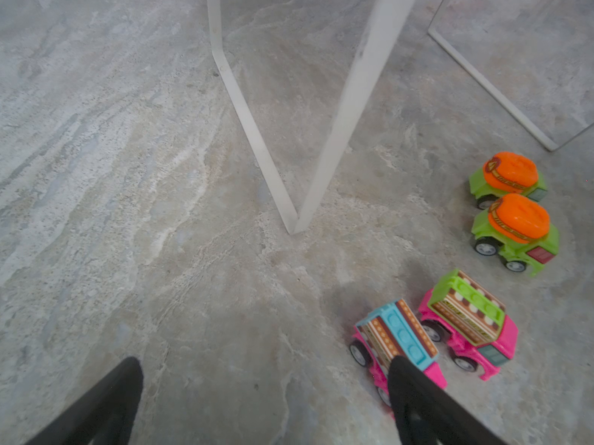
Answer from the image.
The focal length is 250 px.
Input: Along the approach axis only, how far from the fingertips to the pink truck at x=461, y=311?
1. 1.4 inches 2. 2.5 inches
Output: 1
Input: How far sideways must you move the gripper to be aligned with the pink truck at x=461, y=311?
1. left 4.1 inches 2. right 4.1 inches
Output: 2
